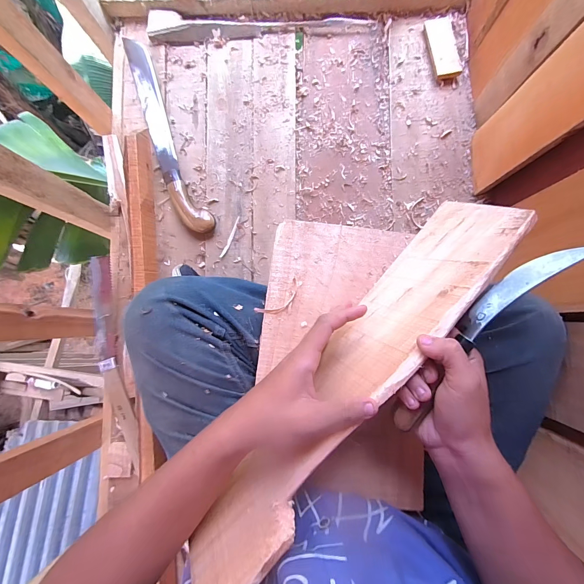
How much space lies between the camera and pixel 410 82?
0.603 metres

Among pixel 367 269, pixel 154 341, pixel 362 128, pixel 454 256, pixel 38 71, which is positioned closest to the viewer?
pixel 454 256

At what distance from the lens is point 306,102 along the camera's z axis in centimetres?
61.5

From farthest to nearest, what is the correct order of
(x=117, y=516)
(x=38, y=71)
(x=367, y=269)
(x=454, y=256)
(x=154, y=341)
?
(x=38, y=71) > (x=367, y=269) > (x=154, y=341) > (x=454, y=256) > (x=117, y=516)

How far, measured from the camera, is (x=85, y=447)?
549 mm

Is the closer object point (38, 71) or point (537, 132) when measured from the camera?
point (537, 132)

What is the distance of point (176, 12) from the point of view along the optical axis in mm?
612

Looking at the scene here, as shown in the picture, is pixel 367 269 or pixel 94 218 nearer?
pixel 367 269

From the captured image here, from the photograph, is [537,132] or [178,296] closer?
[178,296]

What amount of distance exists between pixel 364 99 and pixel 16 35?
21.85 inches

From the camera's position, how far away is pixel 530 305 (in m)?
0.354

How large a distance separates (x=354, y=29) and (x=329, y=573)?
837 mm

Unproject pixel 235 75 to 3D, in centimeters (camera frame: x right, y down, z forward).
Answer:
(-11.4, -43.5, 62.3)

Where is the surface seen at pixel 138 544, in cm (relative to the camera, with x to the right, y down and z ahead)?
(-11.8, 19.3, 23.7)

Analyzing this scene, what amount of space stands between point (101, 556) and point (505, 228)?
44.3 centimetres

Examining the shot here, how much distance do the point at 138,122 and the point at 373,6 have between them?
1.698ft

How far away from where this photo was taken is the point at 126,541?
23.4 centimetres

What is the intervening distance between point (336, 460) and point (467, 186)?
53.0cm

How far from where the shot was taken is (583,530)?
36.8 centimetres

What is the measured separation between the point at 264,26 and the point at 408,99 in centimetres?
32.6

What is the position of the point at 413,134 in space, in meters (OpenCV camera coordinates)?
(0.234, -0.302, 0.596)

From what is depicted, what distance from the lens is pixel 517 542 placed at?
251mm

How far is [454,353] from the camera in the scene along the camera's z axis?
0.242m
